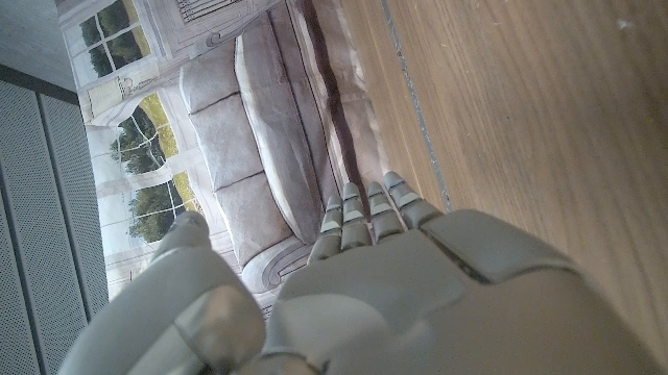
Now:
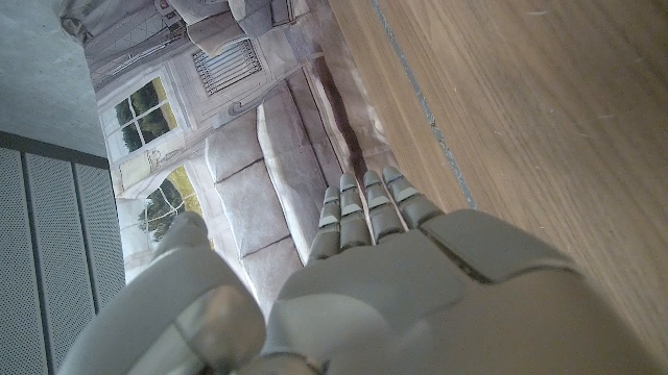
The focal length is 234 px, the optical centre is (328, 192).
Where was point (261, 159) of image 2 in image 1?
[237, 93]
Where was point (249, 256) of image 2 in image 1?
[223, 190]
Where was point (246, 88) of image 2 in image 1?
[226, 18]
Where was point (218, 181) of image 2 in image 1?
[193, 113]
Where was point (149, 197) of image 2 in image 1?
[121, 125]
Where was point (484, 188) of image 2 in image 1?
[434, 110]
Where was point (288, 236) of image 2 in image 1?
[261, 172]
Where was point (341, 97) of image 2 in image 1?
[324, 36]
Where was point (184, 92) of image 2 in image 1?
[158, 16]
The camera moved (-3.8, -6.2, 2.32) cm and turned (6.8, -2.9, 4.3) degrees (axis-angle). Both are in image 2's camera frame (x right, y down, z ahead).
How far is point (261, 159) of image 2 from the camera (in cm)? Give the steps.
Match in image 1: (237, 93)
Lens distortion: small, but non-square pixels can throw off triangulation
Depth: about 57.1 cm
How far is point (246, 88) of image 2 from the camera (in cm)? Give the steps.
Match in image 1: (226, 18)
Lens distortion: small, but non-square pixels can throw off triangulation
Depth: about 70.6 cm
